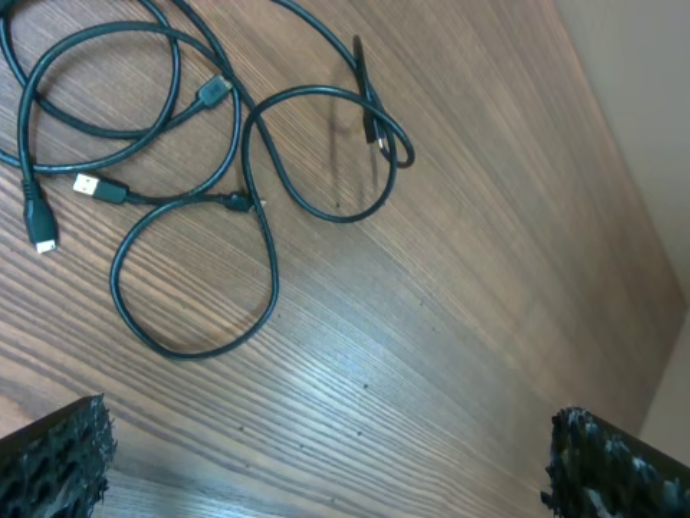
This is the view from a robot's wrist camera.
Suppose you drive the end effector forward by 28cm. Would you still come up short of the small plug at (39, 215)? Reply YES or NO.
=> NO
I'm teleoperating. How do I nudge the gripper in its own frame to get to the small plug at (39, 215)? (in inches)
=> It's 7.0in left, 1.0in down and 7.4in forward.
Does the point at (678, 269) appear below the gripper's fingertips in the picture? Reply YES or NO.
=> NO.
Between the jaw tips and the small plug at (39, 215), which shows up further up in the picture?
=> The small plug at (39, 215) is further up in the picture.
